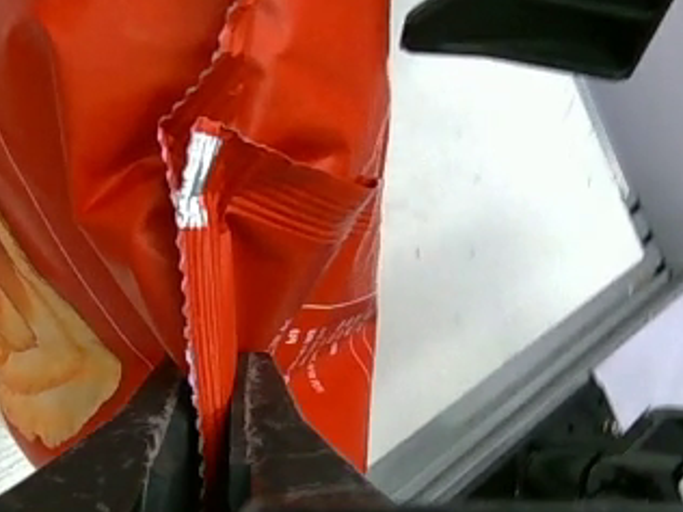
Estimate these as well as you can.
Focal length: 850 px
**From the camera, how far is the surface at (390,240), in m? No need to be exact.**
~0.59m

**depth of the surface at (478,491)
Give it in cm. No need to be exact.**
~60cm

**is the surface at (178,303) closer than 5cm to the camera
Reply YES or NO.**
NO

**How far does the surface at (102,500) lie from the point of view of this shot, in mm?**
~79mm

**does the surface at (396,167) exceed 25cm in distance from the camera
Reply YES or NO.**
YES

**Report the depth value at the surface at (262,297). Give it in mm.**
~126mm

